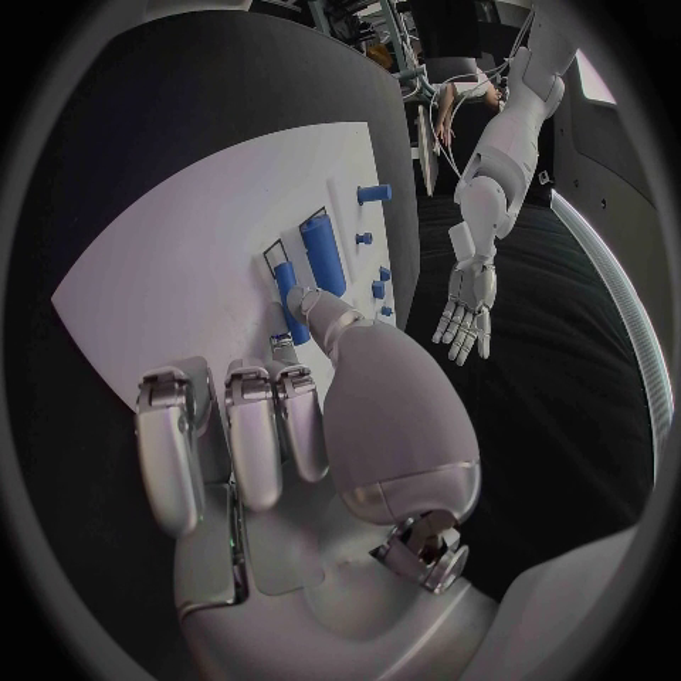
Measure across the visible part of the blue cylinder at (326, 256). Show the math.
Real size ≈ 2.6 cm
Opposite edges: (309, 261), (338, 253)
Apparent size = √((338 - 309)² + (261 - 253)²) = 30 px
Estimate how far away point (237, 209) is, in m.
0.114
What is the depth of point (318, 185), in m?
0.173
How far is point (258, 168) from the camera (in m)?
0.120
